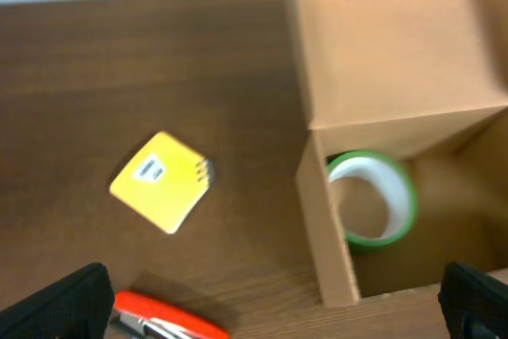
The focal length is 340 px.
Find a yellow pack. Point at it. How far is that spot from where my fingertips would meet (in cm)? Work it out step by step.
Where the fingertips would meet: pixel (276, 280), depth ~ 9.5 cm
Yellow pack: pixel (160, 184), depth ~ 33.6 cm
Ahead = object depth - fingertip depth = 33.6 - 9.5 = 24.1 cm
Right of the fingertips ~ -11.8 cm
Down from the fingertips ~ -0.9 cm
Distance = sqrt(ahead**2 + right**2 + down**2) = sqrt(24.1**2 + (-11.8)**2 + (-0.9)**2) = 26.8 cm
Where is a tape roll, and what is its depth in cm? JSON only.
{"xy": [367, 165], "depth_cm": 33.5}
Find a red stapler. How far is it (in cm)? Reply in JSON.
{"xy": [151, 321], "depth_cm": 28.1}
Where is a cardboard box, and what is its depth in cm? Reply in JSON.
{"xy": [420, 53], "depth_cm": 29.9}
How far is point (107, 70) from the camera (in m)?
0.407
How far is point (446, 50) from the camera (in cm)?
30.3
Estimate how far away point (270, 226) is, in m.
0.342
